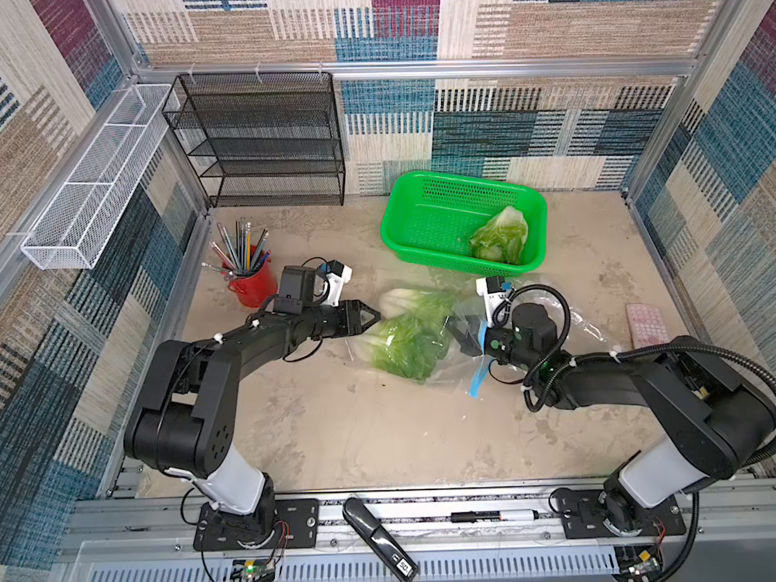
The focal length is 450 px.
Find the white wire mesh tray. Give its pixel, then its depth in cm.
(77, 225), 72.1 cm
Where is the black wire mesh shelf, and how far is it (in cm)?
(252, 138), 110.8 cm
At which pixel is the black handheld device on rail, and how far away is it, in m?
(355, 509), 0.707 m
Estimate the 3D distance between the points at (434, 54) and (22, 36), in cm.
70.3
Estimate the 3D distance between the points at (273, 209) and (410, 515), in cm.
79.5
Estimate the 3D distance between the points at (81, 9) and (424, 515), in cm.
108.3
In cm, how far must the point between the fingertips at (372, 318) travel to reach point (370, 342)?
6.6
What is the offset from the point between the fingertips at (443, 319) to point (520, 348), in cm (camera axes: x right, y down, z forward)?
11.3, 2.2, -14.5
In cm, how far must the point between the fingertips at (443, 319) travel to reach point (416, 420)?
19.6
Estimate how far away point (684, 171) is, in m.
1.04
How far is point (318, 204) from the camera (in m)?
1.23
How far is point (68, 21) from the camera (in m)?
0.78
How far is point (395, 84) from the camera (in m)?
1.01
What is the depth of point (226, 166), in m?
1.16
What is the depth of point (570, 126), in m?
1.11
